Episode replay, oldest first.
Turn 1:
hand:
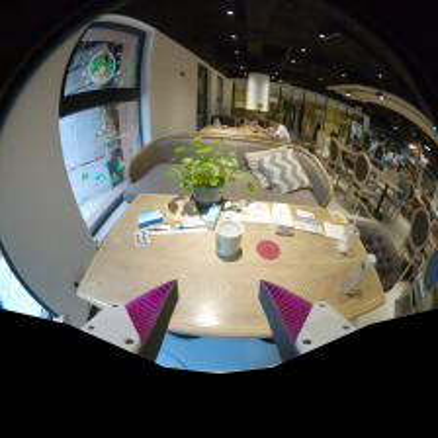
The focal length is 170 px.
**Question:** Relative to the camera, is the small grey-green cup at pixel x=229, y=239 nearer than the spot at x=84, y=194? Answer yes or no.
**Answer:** yes

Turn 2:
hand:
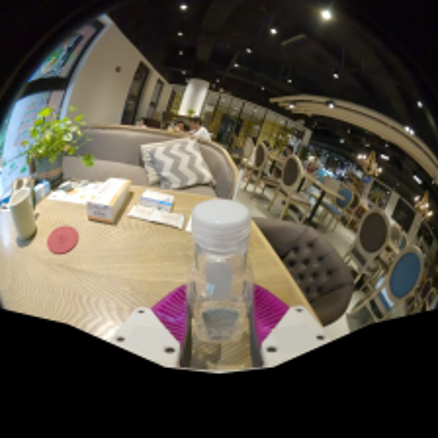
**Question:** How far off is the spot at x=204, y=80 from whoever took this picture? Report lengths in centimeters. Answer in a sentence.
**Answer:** From where the picture was taken, the spot at x=204, y=80 is about 378.2 cm away.

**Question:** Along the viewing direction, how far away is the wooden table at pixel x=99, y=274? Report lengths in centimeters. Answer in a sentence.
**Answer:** The camera is separated from the wooden table at pixel x=99, y=274 by 22.8 cm.

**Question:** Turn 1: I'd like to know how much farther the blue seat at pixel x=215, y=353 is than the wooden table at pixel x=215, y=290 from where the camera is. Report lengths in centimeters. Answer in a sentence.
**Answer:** The blue seat at pixel x=215, y=353 is more remote from the camera than the wooden table at pixel x=215, y=290 by 34.5 cm.

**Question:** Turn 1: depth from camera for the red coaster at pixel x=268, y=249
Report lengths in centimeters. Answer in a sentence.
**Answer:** The z-distance from the camera to the red coaster at pixel x=268, y=249 is 58.8 cm.

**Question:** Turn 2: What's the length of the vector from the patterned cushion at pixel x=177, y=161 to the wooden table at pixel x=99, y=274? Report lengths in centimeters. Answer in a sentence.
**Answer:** The distance separating the patterned cushion at pixel x=177, y=161 and the wooden table at pixel x=99, y=274 is roughly 104.6 cm.

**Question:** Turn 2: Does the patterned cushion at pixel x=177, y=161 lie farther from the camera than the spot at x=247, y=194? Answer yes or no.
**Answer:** no

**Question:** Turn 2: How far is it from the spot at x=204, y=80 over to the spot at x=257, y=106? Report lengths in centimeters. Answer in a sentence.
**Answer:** Taking depth into account, the spot at x=204, y=80 and the spot at x=257, y=106 are 228.8 cm apart.

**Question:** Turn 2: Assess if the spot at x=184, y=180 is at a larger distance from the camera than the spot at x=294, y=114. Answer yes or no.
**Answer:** no

